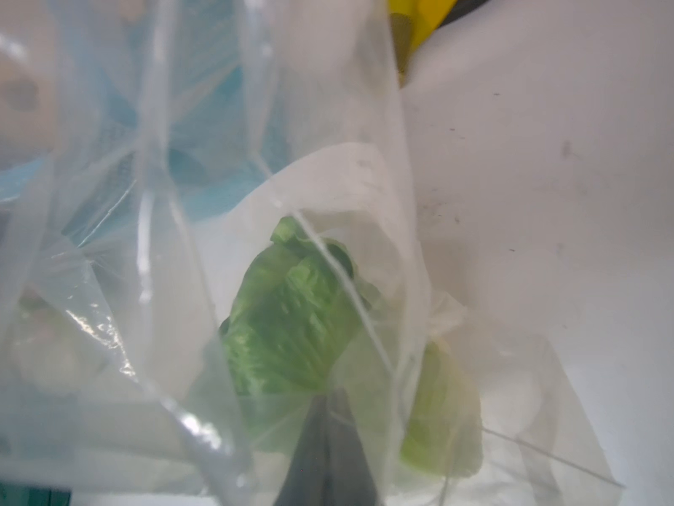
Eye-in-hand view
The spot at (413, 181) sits 28.4 centimetres from the camera.
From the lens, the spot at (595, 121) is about 23.6 centimetres away.
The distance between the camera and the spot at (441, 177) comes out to 27.4 centimetres.
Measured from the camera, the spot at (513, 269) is 24.1 centimetres away.
